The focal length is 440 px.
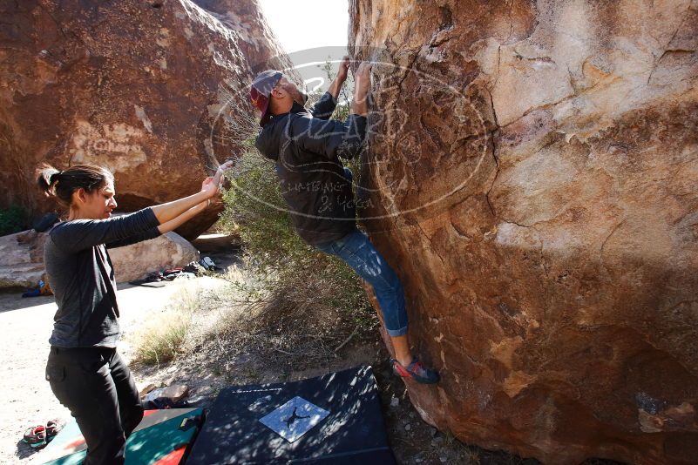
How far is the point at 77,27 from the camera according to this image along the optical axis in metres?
8.13

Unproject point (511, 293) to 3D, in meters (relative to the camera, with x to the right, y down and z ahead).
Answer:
(0.71, 0.26, 1.90)

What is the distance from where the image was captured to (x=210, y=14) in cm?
1074

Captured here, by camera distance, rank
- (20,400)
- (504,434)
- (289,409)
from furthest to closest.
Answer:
(20,400), (289,409), (504,434)

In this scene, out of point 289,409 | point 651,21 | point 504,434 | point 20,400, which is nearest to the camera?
point 651,21

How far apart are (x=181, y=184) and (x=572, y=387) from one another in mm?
8612

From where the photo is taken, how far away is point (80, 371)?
76.9 inches

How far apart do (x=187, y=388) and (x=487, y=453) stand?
2440 mm

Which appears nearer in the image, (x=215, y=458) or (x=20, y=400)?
(x=215, y=458)

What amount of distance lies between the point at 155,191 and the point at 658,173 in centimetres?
901

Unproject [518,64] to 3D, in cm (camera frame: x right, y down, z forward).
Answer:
(66, -66, 171)

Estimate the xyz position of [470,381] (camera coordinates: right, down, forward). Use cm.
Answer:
(64, 78, 228)

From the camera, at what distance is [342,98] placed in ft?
12.0

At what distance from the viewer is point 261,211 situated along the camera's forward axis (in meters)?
4.24

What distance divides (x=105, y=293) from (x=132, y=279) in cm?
655

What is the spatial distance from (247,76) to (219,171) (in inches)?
360

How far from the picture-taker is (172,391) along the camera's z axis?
3535 millimetres

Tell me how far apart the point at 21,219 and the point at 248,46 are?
21.0 feet

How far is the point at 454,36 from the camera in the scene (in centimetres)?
188

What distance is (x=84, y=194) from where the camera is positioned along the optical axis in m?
2.04

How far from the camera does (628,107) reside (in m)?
1.53

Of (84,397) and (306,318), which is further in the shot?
(306,318)

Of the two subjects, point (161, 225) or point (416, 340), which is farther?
point (416, 340)
